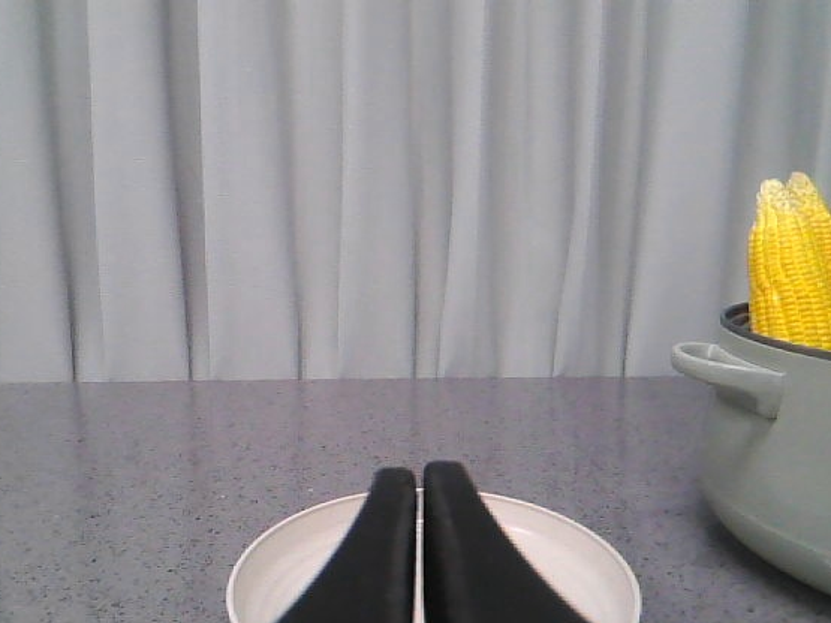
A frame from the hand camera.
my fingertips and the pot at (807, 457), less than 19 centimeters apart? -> nope
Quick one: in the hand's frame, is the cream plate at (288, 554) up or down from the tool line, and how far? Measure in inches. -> 7.4 inches down
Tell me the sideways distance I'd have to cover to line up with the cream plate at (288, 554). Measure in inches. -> 2.6 inches to the left
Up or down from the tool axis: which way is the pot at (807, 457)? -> down
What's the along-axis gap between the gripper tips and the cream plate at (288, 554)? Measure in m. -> 0.229 meters
